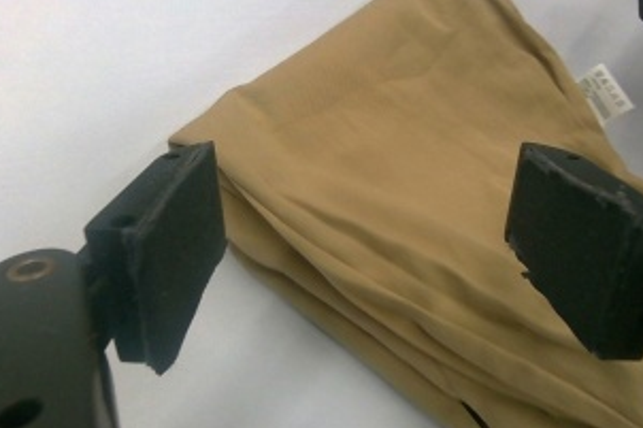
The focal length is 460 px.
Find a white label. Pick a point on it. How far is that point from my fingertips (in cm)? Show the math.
Where the fingertips would meet: at (354, 199), depth: about 10.8 cm
White label: at (605, 92), depth: about 21.4 cm
Forward = object depth - fingertip depth = 21.4 - 10.8 = 10.6 cm
Right of the fingertips: about 12.2 cm
Down from the fingertips: about -5.5 cm
Total distance = sqrt(forward^2 + right^2 + down^2) = sqrt(10.6^2 + 12.2^2 + (-5.5)^2) = 17.1 cm
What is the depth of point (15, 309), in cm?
6.3
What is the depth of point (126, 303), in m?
0.074
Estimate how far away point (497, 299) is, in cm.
16.2
